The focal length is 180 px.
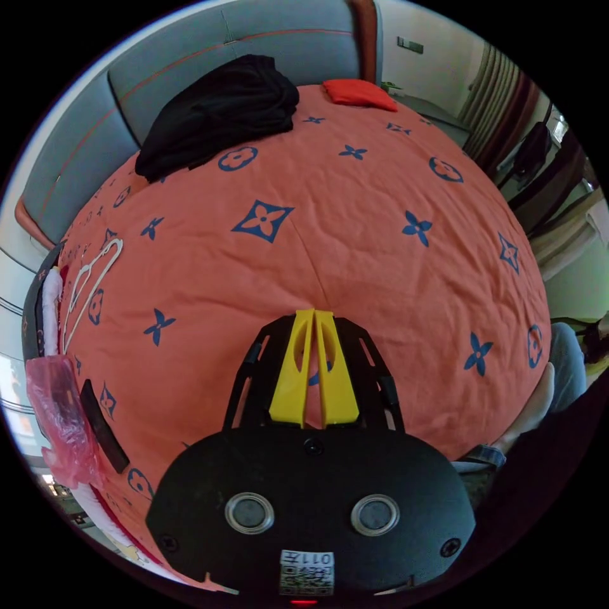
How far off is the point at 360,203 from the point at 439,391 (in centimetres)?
23.1

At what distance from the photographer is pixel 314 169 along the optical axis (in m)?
0.213

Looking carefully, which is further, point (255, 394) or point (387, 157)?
point (387, 157)

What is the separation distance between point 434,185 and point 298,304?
0.285 meters

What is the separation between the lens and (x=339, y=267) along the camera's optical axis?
17.7 cm

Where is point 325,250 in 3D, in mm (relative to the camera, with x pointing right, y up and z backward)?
(20, 63, -182)

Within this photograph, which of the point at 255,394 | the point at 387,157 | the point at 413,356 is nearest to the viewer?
the point at 255,394

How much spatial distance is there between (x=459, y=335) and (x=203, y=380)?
278 millimetres

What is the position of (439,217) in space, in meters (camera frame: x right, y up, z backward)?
(0.181, 0.126, -0.183)

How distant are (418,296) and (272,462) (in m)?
0.185

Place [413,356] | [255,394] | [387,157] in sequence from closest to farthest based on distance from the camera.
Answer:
[255,394], [413,356], [387,157]

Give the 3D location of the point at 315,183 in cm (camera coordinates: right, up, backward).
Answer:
(1.1, 17.2, -20.6)

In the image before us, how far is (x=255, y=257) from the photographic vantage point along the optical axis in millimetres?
186

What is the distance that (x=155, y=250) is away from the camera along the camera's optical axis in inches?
7.68

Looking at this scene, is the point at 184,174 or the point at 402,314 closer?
the point at 402,314

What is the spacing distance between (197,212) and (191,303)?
0.141 metres

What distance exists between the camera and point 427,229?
0.591 feet

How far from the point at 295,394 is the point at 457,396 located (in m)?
0.188

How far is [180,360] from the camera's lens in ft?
0.538

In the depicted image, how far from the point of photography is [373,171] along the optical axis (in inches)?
8.10

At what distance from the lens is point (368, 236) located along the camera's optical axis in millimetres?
182

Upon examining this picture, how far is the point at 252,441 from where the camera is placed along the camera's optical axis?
47 mm

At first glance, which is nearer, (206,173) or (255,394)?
(255,394)
